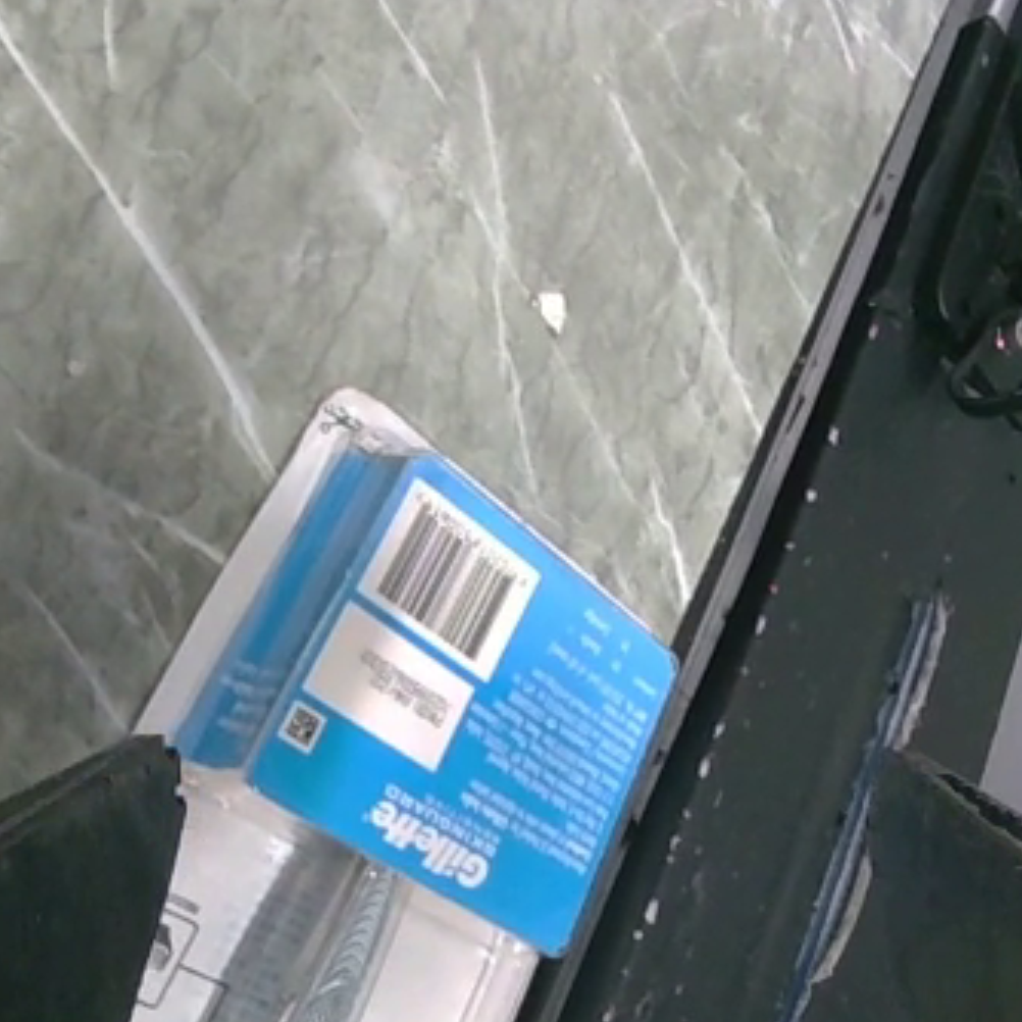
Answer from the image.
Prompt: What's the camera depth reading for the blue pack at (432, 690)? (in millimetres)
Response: Looks like 223 millimeters.

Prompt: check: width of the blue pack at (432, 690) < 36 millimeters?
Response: no

